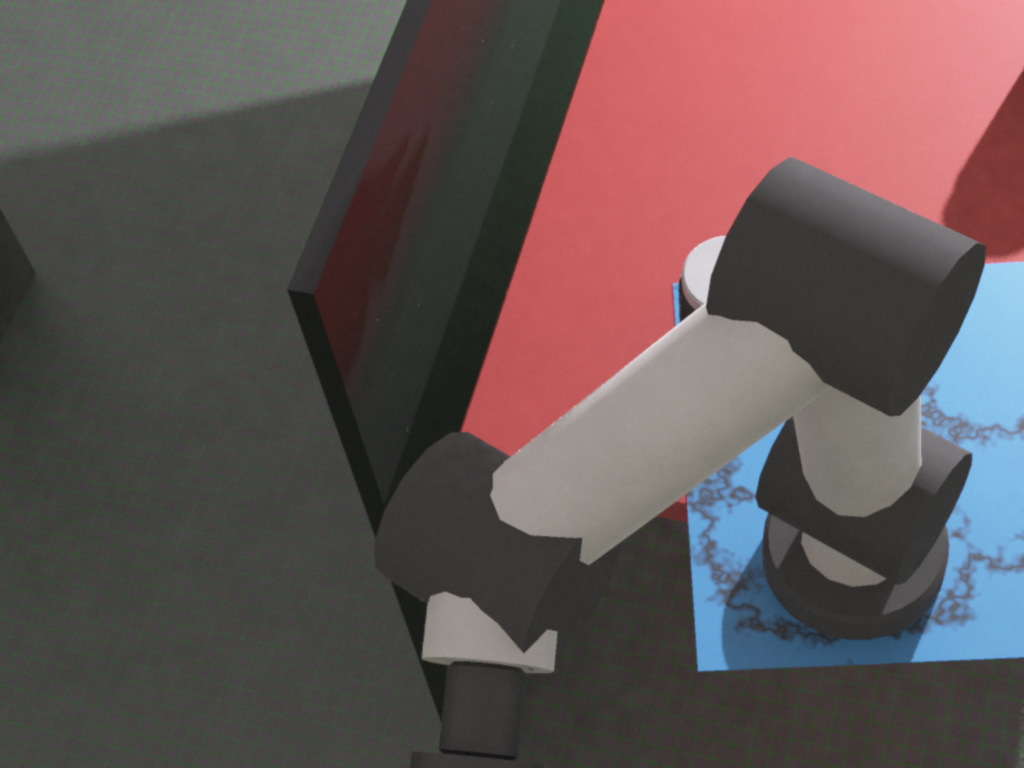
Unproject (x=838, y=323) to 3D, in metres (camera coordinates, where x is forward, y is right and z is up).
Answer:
(0.889, 0.167, 0.031)

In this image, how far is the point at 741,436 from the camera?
95.2 centimetres

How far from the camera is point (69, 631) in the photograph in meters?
2.182

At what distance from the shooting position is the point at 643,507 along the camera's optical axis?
0.982m

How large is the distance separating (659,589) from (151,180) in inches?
39.85

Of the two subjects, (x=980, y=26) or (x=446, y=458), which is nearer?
(x=446, y=458)

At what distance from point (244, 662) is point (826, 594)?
1.058 metres

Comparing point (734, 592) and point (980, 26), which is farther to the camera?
point (980, 26)

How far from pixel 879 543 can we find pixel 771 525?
14.3 centimetres

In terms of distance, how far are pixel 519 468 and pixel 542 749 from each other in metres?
1.096

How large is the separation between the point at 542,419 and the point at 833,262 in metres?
0.540

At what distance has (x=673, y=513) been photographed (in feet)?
4.471

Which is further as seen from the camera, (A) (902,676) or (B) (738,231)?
(A) (902,676)

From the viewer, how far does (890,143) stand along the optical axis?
1522 mm

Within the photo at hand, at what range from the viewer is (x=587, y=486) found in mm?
975

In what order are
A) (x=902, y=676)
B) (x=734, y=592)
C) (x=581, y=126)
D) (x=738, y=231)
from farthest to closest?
(x=902, y=676) → (x=581, y=126) → (x=734, y=592) → (x=738, y=231)

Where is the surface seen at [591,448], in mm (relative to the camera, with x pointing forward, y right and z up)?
(972, 45, -36)

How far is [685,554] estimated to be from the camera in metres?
2.152

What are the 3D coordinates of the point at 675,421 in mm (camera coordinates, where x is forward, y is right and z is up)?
(947, 89, -20)

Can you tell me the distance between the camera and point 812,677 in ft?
6.716

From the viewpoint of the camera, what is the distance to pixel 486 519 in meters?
1.003

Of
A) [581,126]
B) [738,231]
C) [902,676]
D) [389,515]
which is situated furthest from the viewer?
[902,676]

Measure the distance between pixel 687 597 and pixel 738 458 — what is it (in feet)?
2.573
